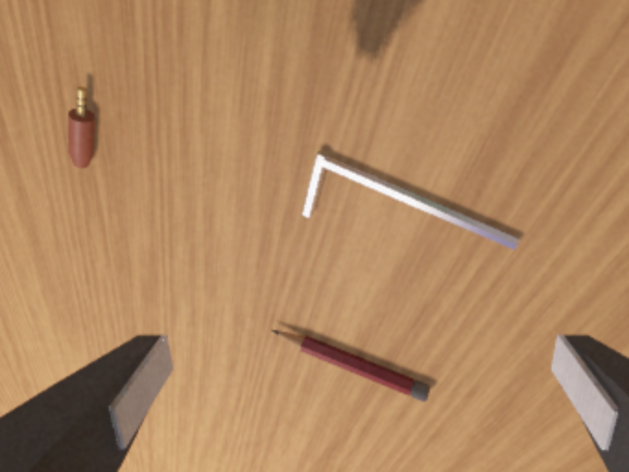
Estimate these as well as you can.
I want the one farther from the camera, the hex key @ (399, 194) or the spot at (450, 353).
spot at (450, 353)
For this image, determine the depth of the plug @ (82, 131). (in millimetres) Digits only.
192
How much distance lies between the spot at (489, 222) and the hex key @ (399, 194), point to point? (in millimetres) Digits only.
34
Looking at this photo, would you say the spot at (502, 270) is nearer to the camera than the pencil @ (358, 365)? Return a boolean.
True
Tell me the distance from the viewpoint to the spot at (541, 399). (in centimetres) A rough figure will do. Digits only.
18
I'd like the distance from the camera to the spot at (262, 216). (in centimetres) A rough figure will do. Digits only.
19
